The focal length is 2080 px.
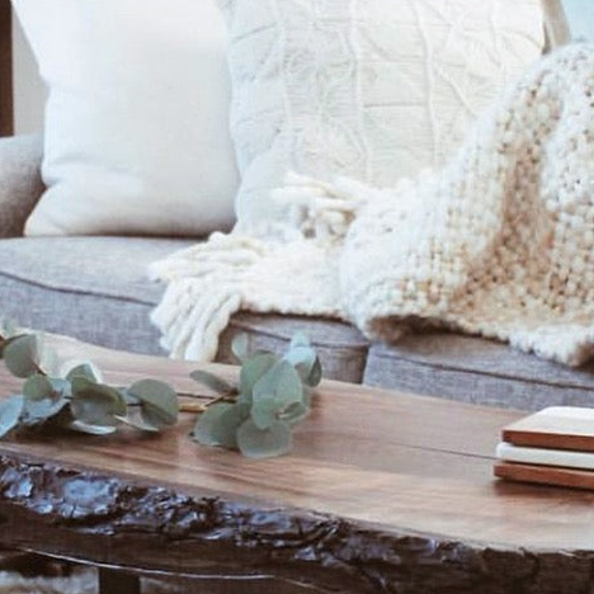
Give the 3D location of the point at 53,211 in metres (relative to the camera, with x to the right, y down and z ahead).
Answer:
(-0.34, -0.12, 2.93)

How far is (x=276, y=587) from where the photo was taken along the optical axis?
1.41m

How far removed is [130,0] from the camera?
117 inches

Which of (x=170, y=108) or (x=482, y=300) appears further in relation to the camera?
(x=170, y=108)

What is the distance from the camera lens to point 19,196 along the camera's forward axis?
302cm

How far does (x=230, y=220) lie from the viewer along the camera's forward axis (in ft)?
9.55

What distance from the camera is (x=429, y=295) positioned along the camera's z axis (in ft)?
7.64

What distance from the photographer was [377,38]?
2.78m

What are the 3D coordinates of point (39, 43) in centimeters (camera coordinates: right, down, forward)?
(-37, -37, 301)

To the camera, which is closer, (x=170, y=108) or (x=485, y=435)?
(x=485, y=435)

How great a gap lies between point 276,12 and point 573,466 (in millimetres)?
1448

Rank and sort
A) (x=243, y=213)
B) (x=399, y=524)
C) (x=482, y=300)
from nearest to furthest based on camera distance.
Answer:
(x=399, y=524) < (x=482, y=300) < (x=243, y=213)

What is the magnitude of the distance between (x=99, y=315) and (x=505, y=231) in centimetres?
55

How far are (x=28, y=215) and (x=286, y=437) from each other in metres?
1.52

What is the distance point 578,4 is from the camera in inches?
93.5

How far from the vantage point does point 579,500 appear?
56.6 inches

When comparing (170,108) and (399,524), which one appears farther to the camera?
(170,108)

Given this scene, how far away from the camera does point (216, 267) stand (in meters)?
2.60

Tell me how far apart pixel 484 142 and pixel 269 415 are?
889 millimetres

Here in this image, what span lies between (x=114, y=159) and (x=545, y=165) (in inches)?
29.5

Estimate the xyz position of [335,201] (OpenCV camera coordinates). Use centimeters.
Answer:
(5, -12, 267)

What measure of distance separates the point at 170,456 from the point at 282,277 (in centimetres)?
98

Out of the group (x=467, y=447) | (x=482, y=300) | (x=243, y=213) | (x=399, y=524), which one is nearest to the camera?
(x=399, y=524)
